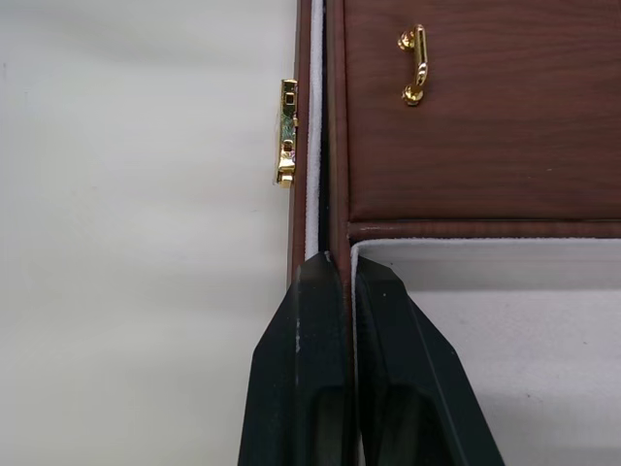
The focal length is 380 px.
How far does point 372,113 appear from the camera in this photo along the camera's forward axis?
0.097 meters

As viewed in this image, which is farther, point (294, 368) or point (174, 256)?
point (174, 256)

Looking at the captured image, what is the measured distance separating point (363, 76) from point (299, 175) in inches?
1.23

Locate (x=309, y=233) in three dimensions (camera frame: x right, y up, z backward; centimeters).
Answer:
(0.0, -0.1, -9.3)

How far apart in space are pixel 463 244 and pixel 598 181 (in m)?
0.035

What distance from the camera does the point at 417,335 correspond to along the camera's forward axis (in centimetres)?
6.6

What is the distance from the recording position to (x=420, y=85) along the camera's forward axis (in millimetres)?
96

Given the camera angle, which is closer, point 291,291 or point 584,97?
point 291,291

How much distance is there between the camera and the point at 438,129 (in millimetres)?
95

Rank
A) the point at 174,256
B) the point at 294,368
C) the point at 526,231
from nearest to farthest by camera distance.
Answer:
the point at 294,368, the point at 526,231, the point at 174,256

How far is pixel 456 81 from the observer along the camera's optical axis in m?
0.100

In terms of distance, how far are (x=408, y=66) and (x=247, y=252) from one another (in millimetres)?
96

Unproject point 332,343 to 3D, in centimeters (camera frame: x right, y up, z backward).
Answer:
(0.4, -1.8, -6.2)

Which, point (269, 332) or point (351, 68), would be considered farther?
point (351, 68)

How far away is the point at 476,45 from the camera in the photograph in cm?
10.3

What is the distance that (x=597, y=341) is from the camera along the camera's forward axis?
0.105 metres

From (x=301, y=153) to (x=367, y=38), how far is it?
0.121 feet

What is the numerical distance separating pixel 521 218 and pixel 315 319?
0.180 feet

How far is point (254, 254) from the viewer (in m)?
0.161

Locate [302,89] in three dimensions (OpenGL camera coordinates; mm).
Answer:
(-2, 40, -108)

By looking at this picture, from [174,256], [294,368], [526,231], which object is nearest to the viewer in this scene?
[294,368]

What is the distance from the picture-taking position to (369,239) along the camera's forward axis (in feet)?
0.283

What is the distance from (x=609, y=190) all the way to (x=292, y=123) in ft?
0.266
